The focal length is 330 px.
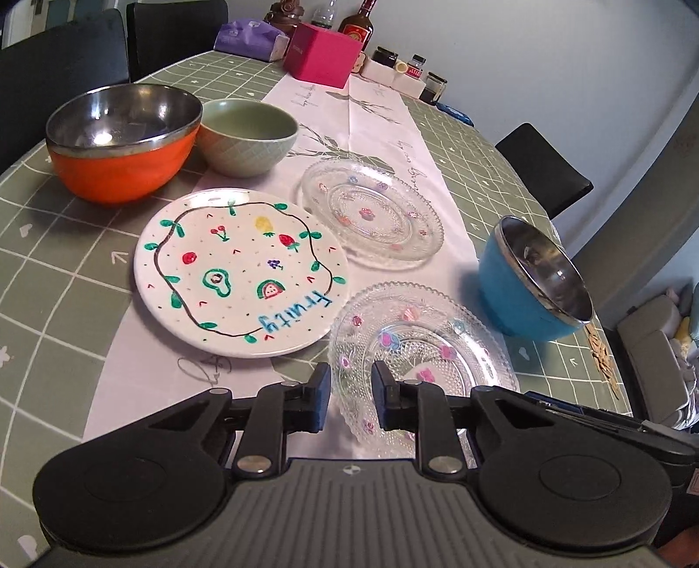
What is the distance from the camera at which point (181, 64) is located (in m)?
0.432

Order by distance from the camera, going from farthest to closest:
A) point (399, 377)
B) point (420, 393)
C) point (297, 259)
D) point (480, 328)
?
point (480, 328) > point (297, 259) > point (399, 377) > point (420, 393)

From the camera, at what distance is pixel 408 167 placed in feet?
1.424

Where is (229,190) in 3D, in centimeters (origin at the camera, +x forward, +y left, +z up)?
(24.1, 9.7, 8.2)

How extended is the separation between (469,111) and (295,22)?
642 mm

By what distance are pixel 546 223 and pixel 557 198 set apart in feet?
0.350

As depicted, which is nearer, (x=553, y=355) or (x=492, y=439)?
(x=492, y=439)

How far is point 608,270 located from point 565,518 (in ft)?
9.084

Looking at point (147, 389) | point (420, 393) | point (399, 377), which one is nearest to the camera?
point (420, 393)

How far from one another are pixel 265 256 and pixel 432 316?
0.139m

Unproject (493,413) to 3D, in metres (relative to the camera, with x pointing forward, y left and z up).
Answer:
(0.079, -0.039, -0.034)

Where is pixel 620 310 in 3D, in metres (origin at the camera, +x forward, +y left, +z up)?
(1.898, -2.112, -0.145)

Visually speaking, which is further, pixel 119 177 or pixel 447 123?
pixel 447 123

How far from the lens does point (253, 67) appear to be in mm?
529

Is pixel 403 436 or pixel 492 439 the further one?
pixel 403 436

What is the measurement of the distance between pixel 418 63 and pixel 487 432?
1032mm

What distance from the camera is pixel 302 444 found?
158 mm

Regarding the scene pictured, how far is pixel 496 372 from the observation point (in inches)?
9.67

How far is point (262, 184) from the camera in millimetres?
285

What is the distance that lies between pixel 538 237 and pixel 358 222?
0.194 meters

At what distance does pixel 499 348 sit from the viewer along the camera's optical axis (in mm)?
267

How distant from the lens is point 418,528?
43 millimetres

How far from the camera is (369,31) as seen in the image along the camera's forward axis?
2.382 feet
